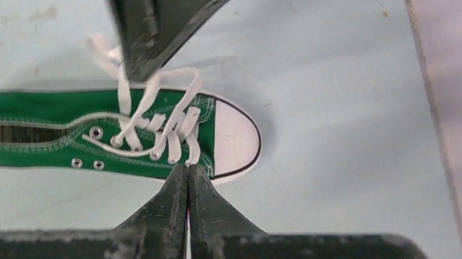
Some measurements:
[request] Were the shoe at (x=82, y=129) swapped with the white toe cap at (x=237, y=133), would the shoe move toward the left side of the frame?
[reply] no
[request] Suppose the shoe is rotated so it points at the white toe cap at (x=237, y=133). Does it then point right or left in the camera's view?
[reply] right
